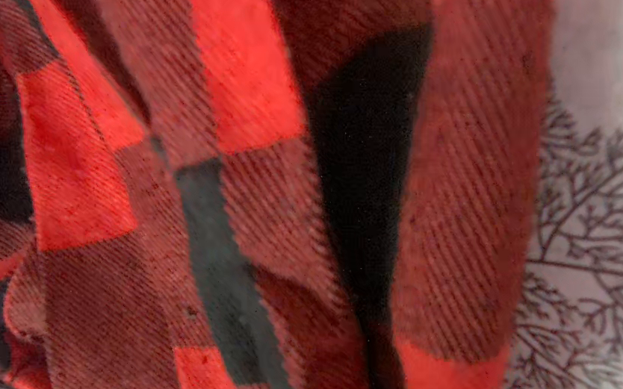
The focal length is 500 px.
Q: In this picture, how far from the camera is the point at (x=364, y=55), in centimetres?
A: I'd estimate 7.7 centimetres.
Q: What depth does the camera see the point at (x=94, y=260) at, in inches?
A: Somewhere near 5.0 inches.
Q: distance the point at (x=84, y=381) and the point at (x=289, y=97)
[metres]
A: Somewhere around 0.087 metres.
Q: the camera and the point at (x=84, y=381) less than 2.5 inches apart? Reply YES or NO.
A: NO.
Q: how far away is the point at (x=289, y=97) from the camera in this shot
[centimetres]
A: I'd say 7.5 centimetres.
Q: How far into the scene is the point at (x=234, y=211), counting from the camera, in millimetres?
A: The camera is 81 millimetres from the point at (x=234, y=211).
